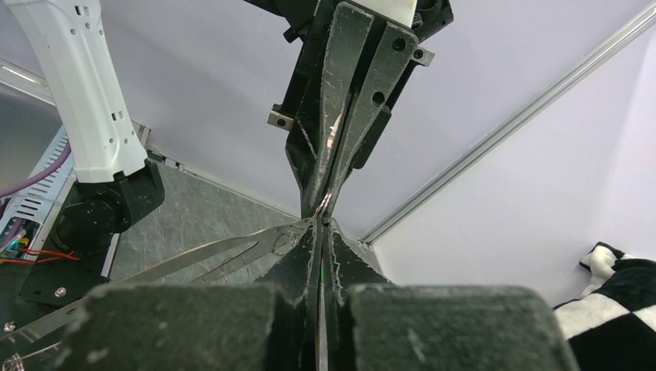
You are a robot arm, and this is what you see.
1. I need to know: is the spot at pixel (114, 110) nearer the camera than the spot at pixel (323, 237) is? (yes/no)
No
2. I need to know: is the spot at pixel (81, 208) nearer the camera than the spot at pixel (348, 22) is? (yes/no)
No
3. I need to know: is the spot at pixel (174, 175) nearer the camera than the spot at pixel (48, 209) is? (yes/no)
No
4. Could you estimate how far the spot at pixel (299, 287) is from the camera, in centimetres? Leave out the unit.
7
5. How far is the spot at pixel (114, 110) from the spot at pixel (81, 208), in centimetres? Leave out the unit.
12
